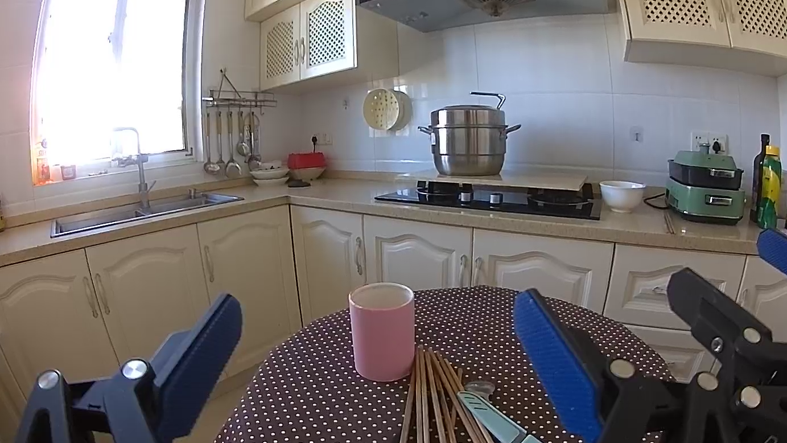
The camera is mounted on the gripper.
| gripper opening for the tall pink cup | 8cm. |
